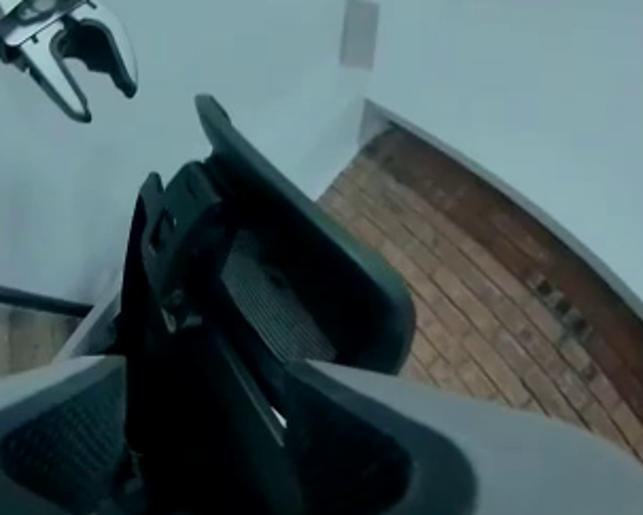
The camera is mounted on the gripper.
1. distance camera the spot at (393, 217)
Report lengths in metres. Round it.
1.18 m
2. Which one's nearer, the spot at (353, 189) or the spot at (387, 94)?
the spot at (387, 94)
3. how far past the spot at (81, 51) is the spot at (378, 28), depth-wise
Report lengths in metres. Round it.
0.70 m
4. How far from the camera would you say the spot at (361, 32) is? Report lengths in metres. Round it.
0.98 m
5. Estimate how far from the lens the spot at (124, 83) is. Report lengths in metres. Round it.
0.26 m
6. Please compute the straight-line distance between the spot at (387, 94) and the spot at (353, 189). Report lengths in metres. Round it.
0.37 m
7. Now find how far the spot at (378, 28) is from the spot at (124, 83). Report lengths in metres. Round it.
0.97 m
